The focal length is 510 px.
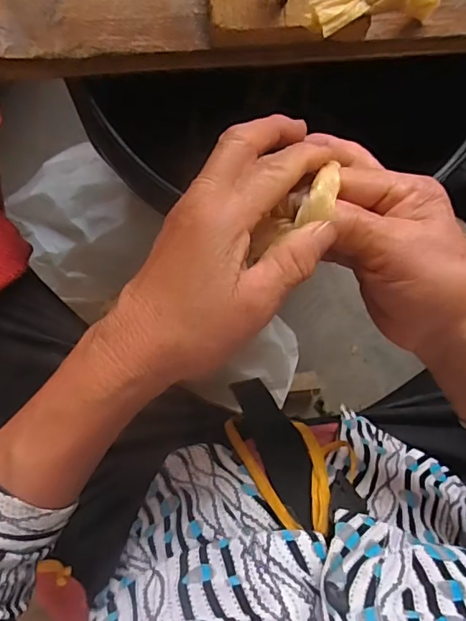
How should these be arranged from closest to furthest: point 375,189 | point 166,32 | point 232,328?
point 232,328 → point 375,189 → point 166,32

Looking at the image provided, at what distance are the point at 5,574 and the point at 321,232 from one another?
0.734 feet

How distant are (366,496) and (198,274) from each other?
19.5 cm

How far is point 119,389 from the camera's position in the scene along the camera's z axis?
0.754ft

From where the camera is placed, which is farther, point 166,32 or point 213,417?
point 213,417

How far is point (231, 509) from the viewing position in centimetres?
31.1

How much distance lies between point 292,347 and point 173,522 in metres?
0.39

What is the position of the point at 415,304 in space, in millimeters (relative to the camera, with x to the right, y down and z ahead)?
(87, -3, 241)

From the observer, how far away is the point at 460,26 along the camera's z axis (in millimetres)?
316

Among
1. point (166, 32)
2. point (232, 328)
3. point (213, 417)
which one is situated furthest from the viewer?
point (213, 417)

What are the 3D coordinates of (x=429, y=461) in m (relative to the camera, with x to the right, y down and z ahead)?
(0.150, 0.115, 0.385)

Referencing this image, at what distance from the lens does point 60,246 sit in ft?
1.86

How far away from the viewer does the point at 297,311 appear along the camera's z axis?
0.73 m

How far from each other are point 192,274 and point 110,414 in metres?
0.07

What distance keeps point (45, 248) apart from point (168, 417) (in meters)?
0.27

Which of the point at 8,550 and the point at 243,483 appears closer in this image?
the point at 8,550

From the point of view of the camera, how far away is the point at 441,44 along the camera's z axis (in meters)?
0.32

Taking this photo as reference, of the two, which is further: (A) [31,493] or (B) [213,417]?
(B) [213,417]

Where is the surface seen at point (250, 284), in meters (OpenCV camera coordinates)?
(0.008, -0.011, 0.226)

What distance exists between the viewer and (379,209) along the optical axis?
26.5 centimetres

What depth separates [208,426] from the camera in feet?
1.39

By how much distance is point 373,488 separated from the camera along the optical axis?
13.01 inches
